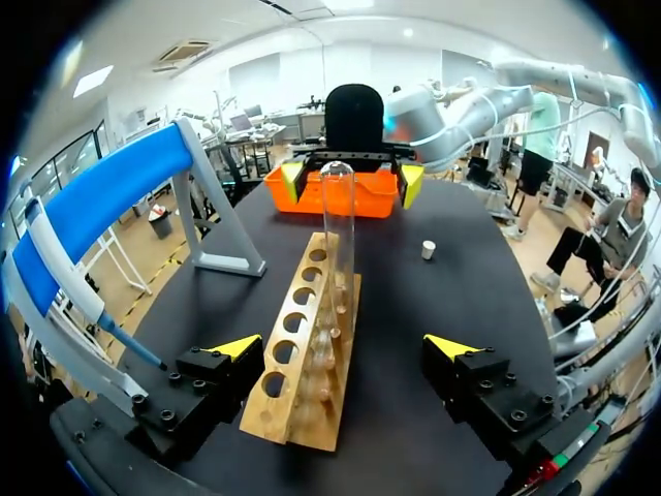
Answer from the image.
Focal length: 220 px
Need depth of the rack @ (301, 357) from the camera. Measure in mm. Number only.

162

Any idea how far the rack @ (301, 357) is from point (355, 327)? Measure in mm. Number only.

124

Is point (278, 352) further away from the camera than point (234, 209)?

no

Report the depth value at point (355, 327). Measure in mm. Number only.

275

